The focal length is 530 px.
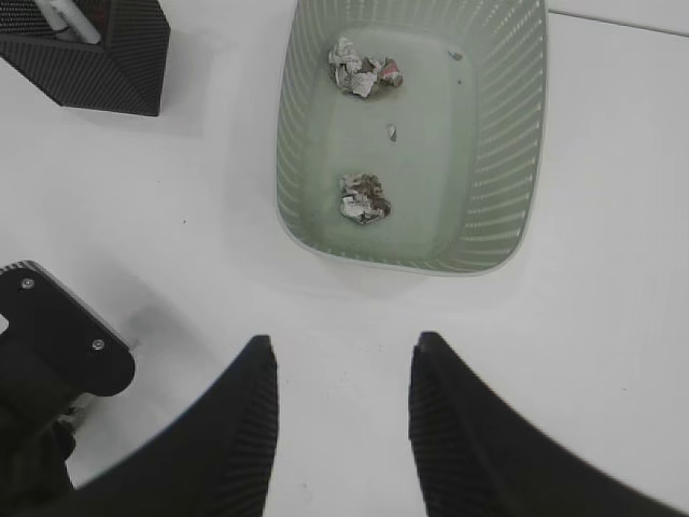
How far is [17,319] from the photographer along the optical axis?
226 millimetres

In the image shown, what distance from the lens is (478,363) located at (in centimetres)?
38.6

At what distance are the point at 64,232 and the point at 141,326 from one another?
8.7 cm

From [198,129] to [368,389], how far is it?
0.226 meters

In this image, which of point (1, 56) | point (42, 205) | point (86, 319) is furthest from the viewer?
point (42, 205)

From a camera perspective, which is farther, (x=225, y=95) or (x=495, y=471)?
(x=225, y=95)

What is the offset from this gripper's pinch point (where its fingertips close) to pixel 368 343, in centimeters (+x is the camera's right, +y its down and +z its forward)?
(1.7, 5.0, 26.0)

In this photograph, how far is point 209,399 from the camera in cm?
8.8

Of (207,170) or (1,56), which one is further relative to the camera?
(207,170)

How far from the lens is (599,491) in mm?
63

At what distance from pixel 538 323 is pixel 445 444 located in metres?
0.332

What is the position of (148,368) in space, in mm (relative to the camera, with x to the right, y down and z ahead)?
(-137, 90, 366)

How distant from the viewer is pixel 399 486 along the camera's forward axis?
0.369 meters

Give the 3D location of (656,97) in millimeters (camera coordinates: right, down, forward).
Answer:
(249, -113, 428)

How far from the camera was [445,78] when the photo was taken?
16.23 inches

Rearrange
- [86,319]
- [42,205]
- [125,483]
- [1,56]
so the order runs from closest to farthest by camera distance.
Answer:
[125,483]
[86,319]
[1,56]
[42,205]

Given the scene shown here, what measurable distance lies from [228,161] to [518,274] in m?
0.232

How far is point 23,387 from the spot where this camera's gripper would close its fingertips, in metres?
0.175

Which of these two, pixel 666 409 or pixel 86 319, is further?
pixel 666 409

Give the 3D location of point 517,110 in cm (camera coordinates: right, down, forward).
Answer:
(11.3, -8.5, 35.2)

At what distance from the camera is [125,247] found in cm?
37.6

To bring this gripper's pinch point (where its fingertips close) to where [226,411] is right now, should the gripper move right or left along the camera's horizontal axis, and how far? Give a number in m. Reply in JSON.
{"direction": "left", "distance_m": 0.018}

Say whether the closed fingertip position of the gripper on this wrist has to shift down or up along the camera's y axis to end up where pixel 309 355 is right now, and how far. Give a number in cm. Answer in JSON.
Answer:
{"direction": "down", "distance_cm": 5.9}

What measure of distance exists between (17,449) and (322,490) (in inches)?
8.11

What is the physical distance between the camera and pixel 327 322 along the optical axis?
0.380 m

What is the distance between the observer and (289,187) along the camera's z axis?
1.112ft

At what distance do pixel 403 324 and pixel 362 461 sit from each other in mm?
98
